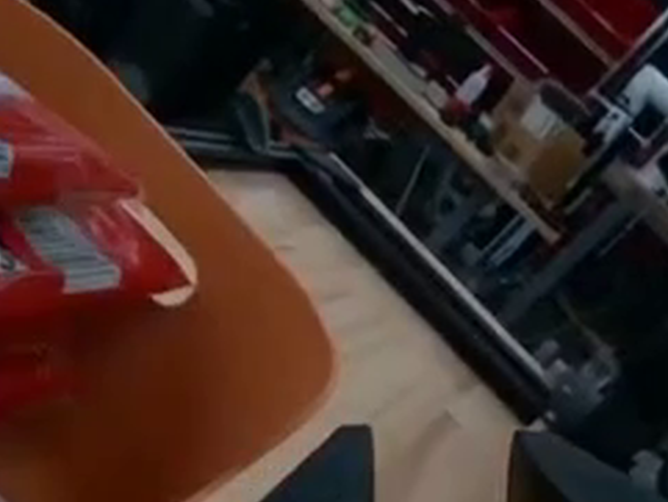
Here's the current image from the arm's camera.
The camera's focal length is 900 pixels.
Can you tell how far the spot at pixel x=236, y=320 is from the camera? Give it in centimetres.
About 28.9 centimetres.
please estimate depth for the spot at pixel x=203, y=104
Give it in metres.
3.510 metres from the camera.
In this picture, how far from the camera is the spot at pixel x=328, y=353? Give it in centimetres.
The spot at pixel x=328, y=353 sits about 26.2 centimetres away.
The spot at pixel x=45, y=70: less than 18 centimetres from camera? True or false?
false
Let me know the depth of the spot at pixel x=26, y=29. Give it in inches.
Somewhere near 12.1 inches.
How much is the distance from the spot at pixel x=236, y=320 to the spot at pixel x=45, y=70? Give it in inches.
About 4.3 inches, straight-line.
